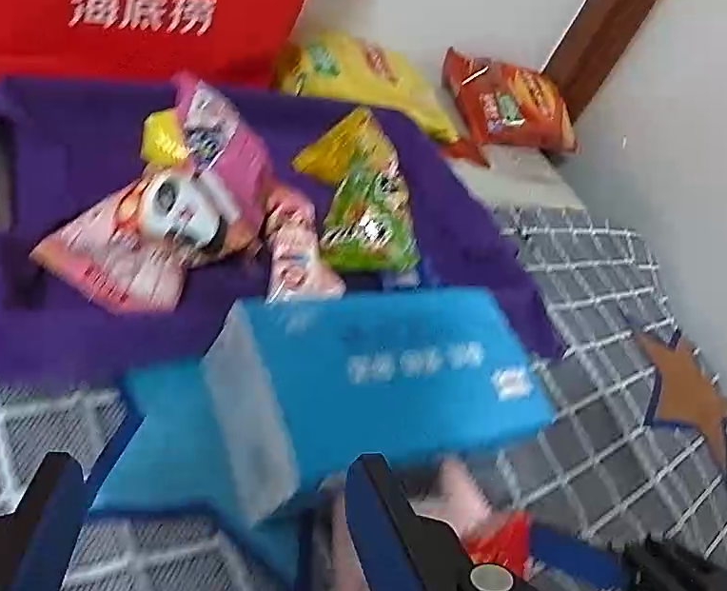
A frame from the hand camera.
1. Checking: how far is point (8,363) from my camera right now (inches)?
8.5in
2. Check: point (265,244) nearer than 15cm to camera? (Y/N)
N
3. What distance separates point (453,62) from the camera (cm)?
63.6cm
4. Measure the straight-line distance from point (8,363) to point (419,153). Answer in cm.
35.9cm
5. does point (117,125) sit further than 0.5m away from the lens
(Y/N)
N
